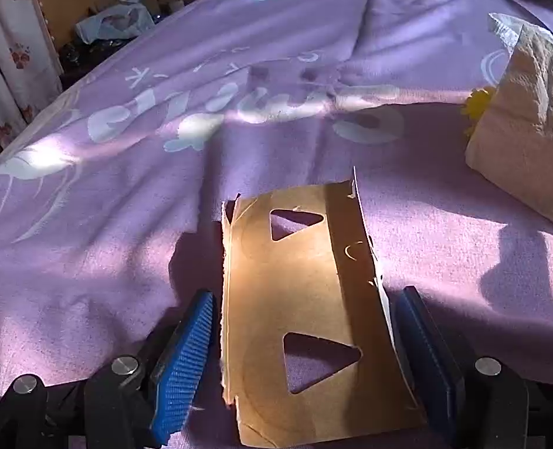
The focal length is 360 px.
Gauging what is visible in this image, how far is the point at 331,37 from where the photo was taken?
0.31 meters

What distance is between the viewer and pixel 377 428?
92mm

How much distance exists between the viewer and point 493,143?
141 mm

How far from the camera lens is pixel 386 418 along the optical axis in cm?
9.2

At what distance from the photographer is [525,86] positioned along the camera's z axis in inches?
4.88

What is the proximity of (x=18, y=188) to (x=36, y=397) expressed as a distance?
0.21 m

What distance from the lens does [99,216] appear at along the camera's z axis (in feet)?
0.61

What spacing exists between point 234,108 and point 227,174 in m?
0.07

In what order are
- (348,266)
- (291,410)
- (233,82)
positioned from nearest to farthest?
1. (291,410)
2. (348,266)
3. (233,82)

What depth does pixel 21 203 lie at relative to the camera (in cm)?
20.5

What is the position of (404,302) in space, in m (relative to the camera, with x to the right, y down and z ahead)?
(0.038, 0.024, 0.103)

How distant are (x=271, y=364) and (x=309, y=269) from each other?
0.04 m

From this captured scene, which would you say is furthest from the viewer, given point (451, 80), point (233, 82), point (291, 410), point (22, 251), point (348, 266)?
point (233, 82)

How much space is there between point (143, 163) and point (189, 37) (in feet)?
0.77

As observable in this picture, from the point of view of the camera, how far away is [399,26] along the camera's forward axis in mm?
312

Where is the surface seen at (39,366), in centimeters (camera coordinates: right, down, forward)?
(-9.4, 5.6, 11.1)

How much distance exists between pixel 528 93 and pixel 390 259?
98 millimetres

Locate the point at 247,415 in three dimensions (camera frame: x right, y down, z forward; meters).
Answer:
(-0.010, 0.059, 0.101)

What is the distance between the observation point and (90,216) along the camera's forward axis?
187 mm

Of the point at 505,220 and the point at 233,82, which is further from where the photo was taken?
the point at 233,82

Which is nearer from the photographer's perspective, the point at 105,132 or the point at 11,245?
the point at 11,245

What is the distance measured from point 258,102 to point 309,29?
0.514 feet

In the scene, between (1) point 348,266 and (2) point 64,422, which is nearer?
(2) point 64,422
